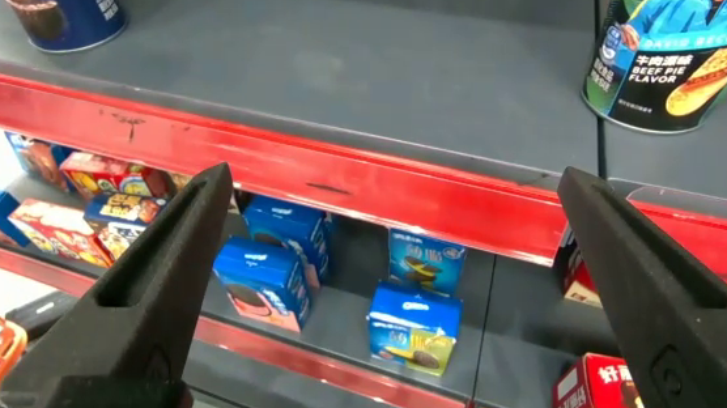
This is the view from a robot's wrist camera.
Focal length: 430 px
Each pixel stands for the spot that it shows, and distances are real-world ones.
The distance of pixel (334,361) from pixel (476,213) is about 41.4 cm.
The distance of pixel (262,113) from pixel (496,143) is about 13.3 cm.
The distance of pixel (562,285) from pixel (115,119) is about 58.8 cm.
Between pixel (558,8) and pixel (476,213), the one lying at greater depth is pixel (558,8).
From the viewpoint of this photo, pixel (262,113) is 24.9 cm away.
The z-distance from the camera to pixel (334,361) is 57.3 cm.
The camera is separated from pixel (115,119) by 27.3 cm.
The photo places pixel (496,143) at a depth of 22.3 cm.
